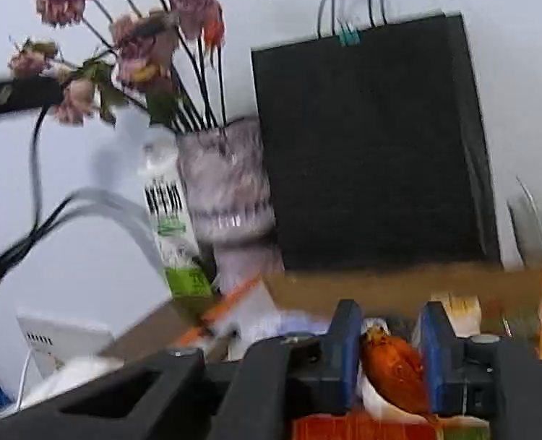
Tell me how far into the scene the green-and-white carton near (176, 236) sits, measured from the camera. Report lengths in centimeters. Approx. 76.9 cm.
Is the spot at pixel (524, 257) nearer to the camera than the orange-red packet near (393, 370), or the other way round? The orange-red packet near (393, 370).
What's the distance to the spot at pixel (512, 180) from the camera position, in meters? Approx. 0.595 m.
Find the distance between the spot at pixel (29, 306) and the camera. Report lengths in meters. Approx. 1.282 m.
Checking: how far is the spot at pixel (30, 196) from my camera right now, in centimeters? Approx. 111.1 cm.
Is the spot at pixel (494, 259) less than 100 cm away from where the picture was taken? Yep.
